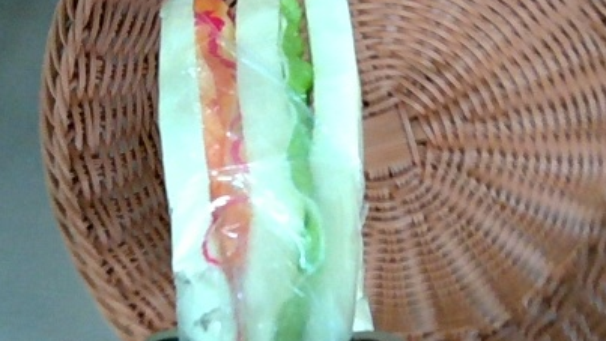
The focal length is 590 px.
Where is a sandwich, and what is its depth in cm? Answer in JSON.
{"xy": [257, 200], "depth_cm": 11.6}
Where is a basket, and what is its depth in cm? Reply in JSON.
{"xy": [566, 50], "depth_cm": 24.8}
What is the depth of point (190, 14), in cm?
13.7
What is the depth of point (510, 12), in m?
0.25
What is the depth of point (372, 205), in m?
0.28
